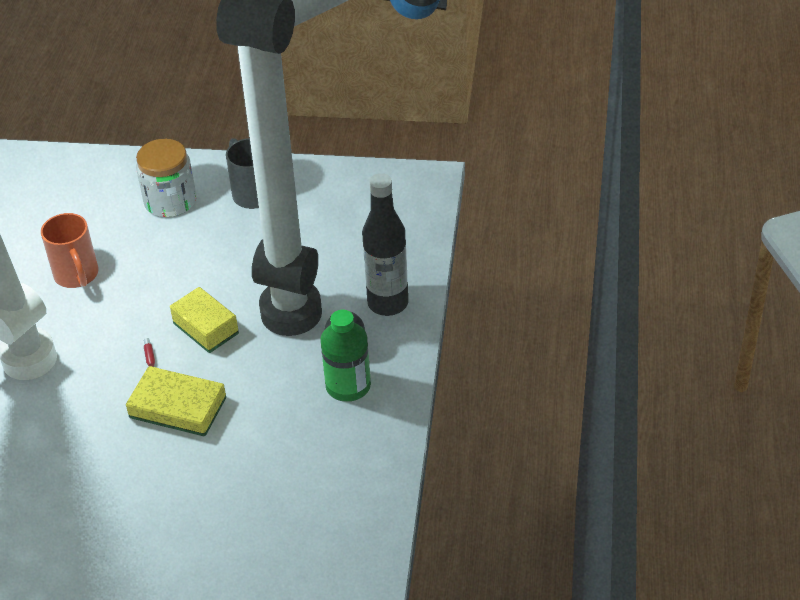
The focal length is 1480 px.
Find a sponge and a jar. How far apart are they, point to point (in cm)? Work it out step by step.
Sponge: at (176, 401), depth ≈ 198.8 cm
Jar: at (165, 178), depth ≈ 222.9 cm
Offset across the image ≈ 32.4 cm
Depth offset = 222.9 - 198.8 = 24.1 cm
Straight-line distance = √(offset across the image² + depth offset²) = √(32.4² + 24.1²) = 40.4 cm
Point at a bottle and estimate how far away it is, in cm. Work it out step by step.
Location: (345, 358)
Edges: (322, 357), (368, 353)
Size in pixels = √((368 - 322)² + (357 - 353)²) = 46 px
Actual size ≈ 6.2 cm
Depth = focal length × actual size / size in pixels = 1480 × 6.2 / 46 = 199.5 cm
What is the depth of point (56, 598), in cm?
181.1
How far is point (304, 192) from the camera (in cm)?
231.6
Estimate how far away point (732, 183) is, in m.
3.585
